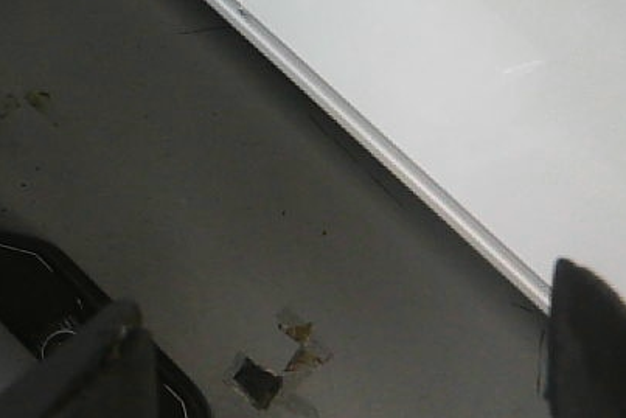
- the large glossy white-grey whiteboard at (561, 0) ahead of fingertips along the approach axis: 28.3 cm.
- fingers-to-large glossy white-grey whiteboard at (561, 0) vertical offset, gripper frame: Up by 0.3 cm.
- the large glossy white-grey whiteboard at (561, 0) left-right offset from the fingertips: Right by 10.4 cm.
